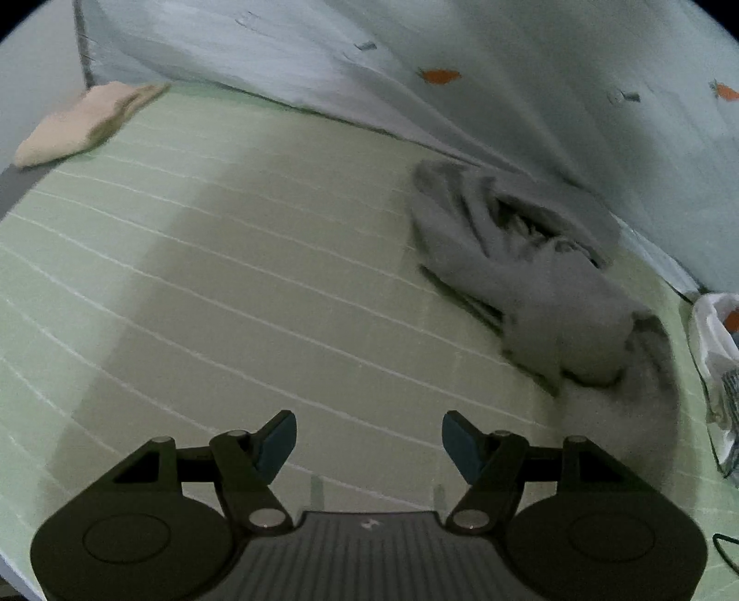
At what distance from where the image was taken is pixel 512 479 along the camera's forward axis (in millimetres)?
69

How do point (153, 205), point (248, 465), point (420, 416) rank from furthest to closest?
point (153, 205) > point (420, 416) > point (248, 465)

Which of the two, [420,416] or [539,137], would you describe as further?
[539,137]

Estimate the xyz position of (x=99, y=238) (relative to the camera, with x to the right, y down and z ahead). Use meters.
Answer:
(-0.266, -0.084, 0.257)

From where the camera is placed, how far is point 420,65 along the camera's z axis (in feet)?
1.23

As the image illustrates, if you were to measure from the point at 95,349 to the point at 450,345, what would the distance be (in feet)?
0.95

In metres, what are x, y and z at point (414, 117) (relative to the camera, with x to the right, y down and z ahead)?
(0.072, -0.307, 0.443)

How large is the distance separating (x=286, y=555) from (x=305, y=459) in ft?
0.57

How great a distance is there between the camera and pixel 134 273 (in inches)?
9.79

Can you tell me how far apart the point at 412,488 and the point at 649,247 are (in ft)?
2.04

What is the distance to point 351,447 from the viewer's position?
0.22m

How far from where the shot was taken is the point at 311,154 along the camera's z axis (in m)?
0.38

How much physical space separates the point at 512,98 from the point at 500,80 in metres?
0.03

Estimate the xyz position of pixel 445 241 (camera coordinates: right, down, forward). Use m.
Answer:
(0.077, -0.079, 0.319)

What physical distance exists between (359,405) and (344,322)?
0.223 feet

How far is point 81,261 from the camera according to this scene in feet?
0.79

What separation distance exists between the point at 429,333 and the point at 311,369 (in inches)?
3.89

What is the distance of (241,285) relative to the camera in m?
0.27

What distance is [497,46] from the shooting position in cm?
31.0

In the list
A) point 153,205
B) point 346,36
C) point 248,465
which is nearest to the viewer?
point 248,465

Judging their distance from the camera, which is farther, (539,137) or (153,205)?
(539,137)

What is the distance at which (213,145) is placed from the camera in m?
0.36

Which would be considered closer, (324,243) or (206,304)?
(206,304)
